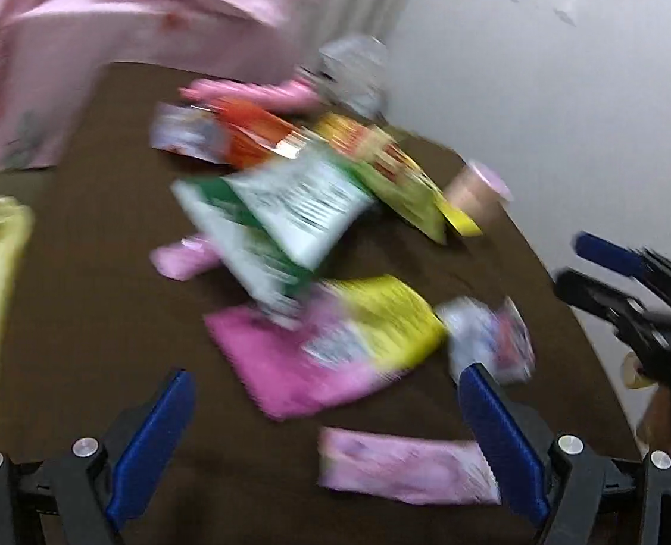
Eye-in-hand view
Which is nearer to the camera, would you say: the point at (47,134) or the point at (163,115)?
Going with the point at (163,115).
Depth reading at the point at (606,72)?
It's about 62.3 centimetres away.
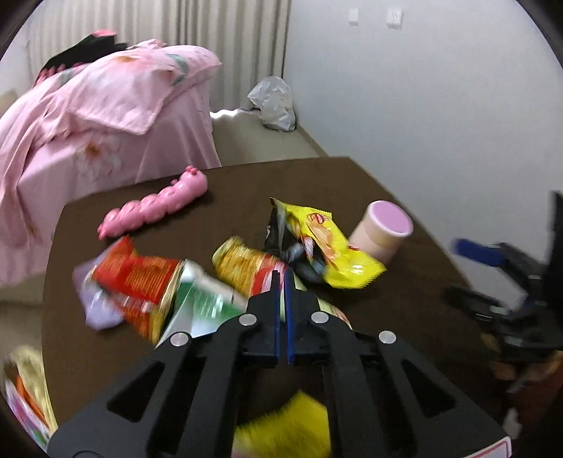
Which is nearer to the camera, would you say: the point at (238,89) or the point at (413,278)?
Going with the point at (413,278).
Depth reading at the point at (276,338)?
It's about 7.2 centimetres away.
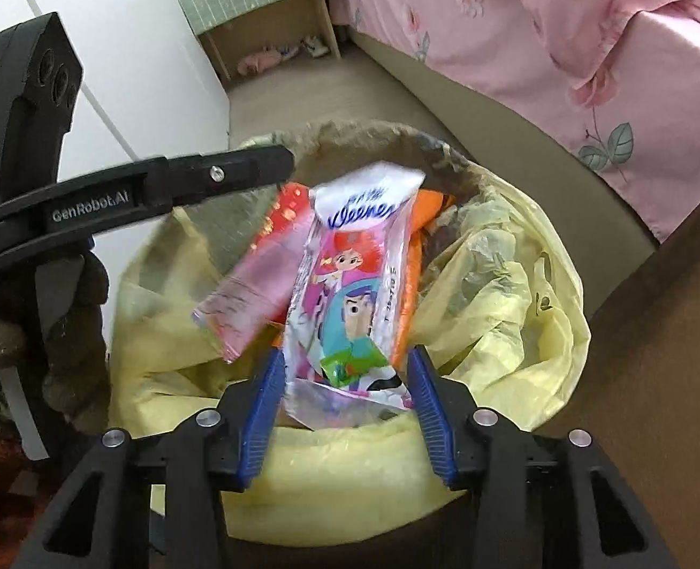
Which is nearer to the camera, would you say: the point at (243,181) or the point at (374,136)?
Going with the point at (243,181).
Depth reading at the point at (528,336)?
It's about 11.9 centimetres away.
